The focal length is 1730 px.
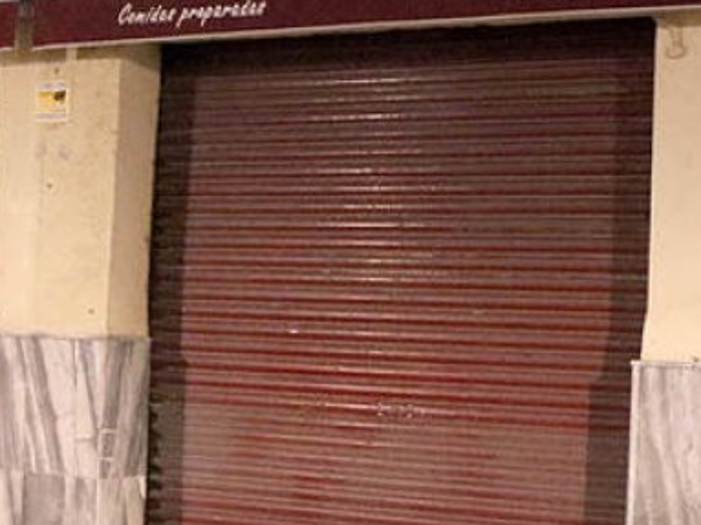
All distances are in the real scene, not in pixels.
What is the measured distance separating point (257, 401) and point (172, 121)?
1.61 metres

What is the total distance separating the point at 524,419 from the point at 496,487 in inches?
14.2

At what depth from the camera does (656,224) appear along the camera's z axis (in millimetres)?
7687

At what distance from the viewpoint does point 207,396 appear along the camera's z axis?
9.40 metres

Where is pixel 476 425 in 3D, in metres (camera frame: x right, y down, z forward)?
(0.62, 0.79, 8.48)

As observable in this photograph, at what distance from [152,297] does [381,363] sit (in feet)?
4.89

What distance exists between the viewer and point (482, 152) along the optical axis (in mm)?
8501

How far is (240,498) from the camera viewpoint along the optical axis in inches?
364

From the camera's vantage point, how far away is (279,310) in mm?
9170

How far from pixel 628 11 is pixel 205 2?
2.29 metres

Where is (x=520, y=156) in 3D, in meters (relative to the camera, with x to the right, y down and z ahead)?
(0.83, -0.52, 8.38)

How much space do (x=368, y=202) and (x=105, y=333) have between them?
5.25 feet

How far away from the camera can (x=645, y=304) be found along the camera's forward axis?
7972mm

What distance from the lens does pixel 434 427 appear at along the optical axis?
28.3 feet

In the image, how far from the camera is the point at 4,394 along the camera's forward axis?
31.3ft

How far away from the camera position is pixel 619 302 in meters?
8.07

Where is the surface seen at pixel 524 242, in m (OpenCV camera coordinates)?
(0.85, -0.10, 8.36)

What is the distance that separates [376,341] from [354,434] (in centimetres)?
49
